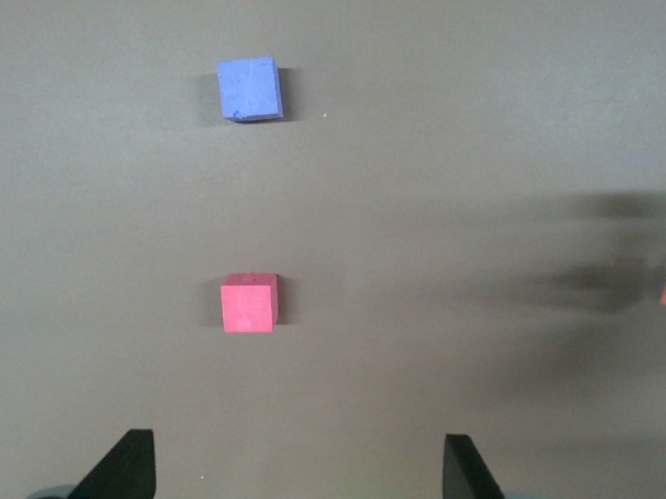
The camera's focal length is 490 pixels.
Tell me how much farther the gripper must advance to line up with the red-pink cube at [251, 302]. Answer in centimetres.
42.5 cm ahead.
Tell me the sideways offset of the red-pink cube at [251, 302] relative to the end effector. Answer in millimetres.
Estimate: 85 mm left.
